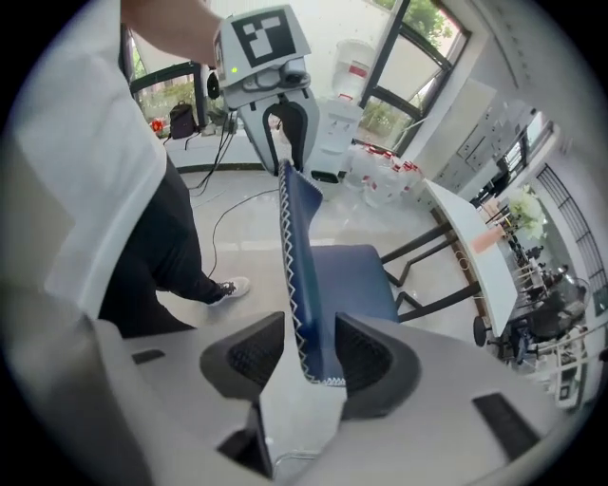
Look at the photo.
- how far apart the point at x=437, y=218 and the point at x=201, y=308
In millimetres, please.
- around 3016 mm
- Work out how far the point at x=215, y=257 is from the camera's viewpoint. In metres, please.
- around 0.867 m
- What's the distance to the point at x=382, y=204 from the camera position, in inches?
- around 59.4 in
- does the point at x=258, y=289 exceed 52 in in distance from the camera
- no
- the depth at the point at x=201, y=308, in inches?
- around 27.5 in
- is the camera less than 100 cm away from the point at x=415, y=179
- no
